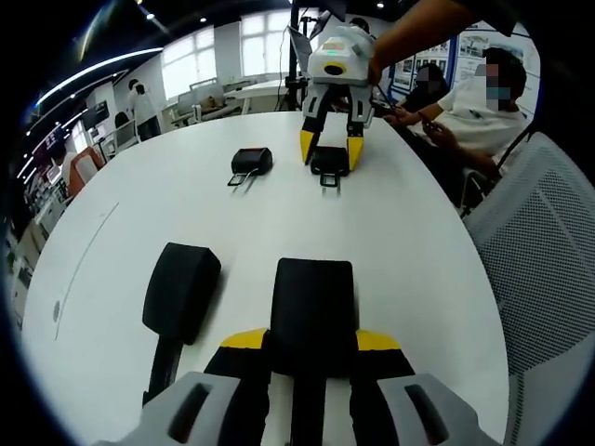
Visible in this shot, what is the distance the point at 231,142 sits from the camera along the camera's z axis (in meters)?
0.35

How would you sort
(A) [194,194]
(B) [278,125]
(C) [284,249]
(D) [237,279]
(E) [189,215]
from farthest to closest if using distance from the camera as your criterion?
(B) [278,125] > (A) [194,194] > (E) [189,215] > (C) [284,249] > (D) [237,279]

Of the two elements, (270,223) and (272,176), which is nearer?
(270,223)

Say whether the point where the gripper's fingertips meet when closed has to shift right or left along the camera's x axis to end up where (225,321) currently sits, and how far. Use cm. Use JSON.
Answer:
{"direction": "left", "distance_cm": 6.2}

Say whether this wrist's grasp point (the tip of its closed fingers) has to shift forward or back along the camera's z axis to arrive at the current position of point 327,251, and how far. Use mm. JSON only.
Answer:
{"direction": "forward", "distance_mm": 53}

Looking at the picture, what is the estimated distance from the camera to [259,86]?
1.70 metres

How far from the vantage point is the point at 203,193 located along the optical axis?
0.23 m

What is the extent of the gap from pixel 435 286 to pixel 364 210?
0.11m

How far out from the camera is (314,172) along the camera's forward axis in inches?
9.89

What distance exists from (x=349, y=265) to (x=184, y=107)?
4.20m

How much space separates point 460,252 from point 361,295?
5.18 inches

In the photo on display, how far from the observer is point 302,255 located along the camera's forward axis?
166mm

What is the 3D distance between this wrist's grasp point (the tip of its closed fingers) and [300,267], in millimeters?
43

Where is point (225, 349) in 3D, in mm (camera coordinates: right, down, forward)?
(-39, 53, 79)

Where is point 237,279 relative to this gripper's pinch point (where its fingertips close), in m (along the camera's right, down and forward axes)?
(-0.058, -0.027, 0.035)

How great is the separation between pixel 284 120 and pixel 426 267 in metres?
0.49

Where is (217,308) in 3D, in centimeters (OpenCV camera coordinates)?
(-6.7, 5.2, 13.2)

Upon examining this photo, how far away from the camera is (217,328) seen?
0.12 metres

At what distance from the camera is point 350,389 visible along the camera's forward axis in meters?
0.10

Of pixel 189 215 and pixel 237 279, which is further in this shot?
pixel 189 215

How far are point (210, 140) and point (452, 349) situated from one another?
53.9cm

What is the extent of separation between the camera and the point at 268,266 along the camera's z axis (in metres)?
0.16

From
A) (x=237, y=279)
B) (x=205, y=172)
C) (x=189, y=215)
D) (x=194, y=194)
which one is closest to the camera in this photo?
(x=237, y=279)

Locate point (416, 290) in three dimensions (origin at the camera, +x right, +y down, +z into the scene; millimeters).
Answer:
(91, 42, 142)

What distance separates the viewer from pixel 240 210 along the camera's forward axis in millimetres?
206

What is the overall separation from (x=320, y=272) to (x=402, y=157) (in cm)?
30.9

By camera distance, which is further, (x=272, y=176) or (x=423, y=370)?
(x=272, y=176)
